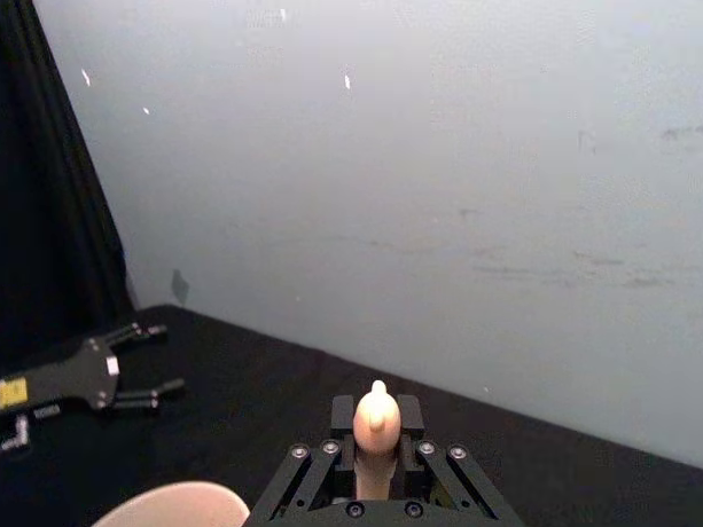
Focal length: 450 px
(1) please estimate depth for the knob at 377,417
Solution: 0.138 m.
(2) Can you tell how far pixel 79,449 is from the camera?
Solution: 0.513 m.
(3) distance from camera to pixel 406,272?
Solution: 0.522 m.
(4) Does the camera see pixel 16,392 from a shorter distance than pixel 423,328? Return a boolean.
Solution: True
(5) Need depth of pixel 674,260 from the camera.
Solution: 0.352 m.
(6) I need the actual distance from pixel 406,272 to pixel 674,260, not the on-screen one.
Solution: 0.257 m.
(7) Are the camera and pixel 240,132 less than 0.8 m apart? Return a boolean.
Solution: True
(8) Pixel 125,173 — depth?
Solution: 0.859 m.
